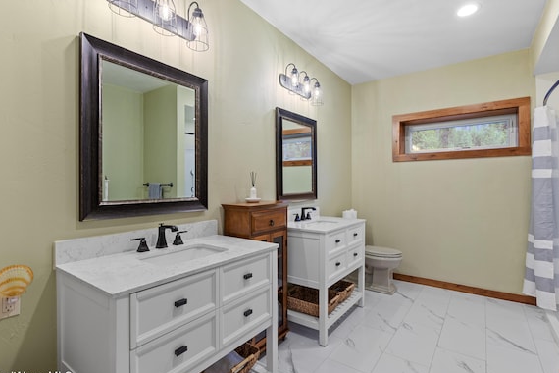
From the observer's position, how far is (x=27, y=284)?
1.20 metres

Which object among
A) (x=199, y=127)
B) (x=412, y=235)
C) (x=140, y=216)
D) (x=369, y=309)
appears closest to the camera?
(x=140, y=216)

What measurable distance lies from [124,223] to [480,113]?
3616mm

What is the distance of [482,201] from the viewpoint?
3.07m

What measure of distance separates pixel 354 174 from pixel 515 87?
1.91 metres

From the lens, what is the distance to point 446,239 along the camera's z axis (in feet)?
10.7

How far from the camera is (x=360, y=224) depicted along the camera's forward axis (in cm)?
282

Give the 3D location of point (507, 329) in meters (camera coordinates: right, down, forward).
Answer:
(1.90, 1.19, 2.37)

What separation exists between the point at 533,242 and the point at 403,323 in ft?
4.77

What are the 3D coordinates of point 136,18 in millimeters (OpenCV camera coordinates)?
(-776, -916, 1585)

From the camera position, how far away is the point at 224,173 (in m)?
2.09

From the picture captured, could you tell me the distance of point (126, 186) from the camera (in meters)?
1.52

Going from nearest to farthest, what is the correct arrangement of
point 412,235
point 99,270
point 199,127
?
1. point 99,270
2. point 199,127
3. point 412,235

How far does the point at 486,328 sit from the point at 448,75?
2621 millimetres

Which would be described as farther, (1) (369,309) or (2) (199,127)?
(1) (369,309)

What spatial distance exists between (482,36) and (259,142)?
2310 mm

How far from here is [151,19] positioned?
1620 mm

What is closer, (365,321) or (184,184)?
(184,184)

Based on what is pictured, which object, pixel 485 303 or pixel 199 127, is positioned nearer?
pixel 199 127

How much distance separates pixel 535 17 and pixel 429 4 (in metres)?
0.96

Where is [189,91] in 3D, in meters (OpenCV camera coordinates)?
(-0.57, -0.60, 1.84)

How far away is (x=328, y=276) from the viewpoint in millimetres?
2249

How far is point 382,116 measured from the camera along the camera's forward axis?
3.68 meters
